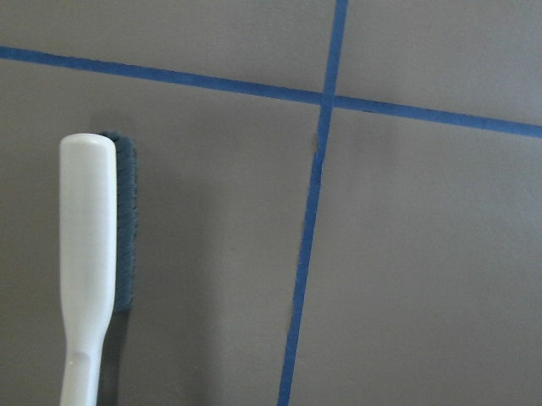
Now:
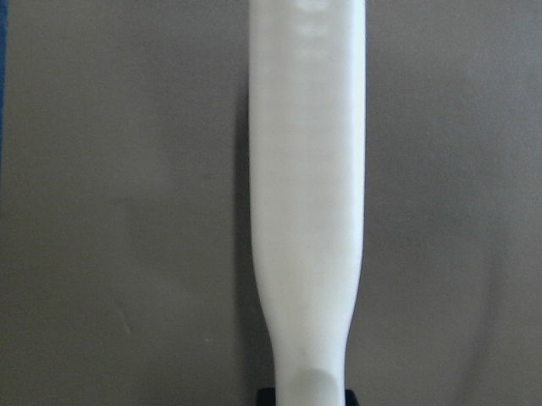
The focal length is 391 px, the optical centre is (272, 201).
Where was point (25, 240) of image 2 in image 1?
out of view
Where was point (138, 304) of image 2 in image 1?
out of view
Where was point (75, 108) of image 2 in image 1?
out of view
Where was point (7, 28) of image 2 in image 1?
out of view
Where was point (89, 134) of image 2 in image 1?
out of view
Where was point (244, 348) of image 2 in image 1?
out of view
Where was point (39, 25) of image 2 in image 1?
out of view
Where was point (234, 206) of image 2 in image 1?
out of view
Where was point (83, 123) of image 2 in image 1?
out of view
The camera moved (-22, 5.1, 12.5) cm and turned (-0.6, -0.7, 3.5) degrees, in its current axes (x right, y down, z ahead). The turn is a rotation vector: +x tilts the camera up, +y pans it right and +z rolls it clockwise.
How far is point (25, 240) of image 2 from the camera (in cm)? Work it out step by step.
In image 1: out of view, so can't triangulate
Depth ≈ 21.7 cm
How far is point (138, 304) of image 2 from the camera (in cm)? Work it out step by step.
In image 1: out of view, so can't triangulate
Depth ≈ 22.0 cm
